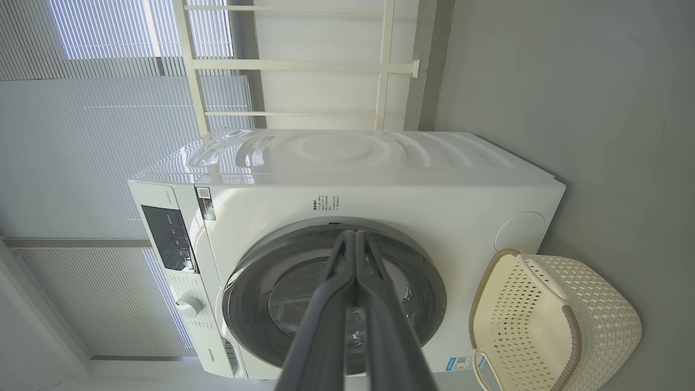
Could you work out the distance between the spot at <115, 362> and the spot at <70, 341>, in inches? About 11.9in apart.
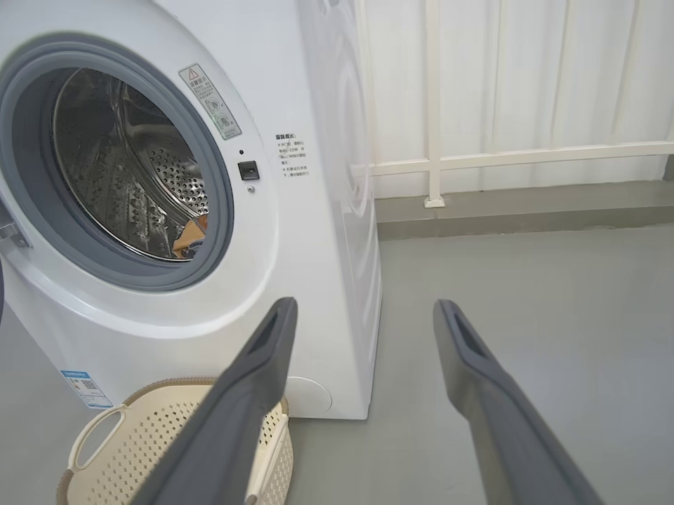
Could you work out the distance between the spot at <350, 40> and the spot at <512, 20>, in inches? About 26.8in apart.
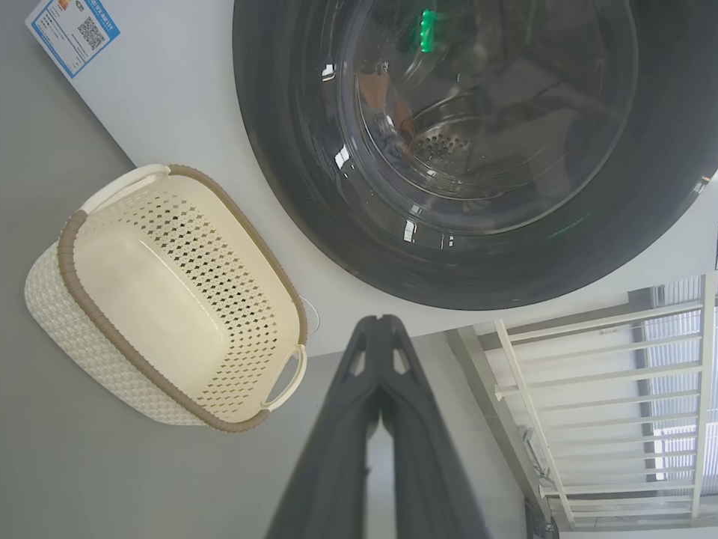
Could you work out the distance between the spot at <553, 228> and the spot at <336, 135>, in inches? About 10.3in apart.
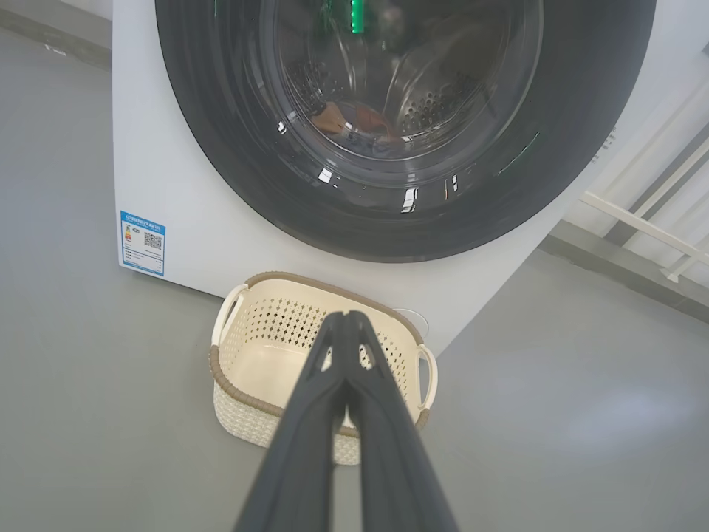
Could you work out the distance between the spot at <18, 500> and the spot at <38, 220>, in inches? About 17.5in apart.
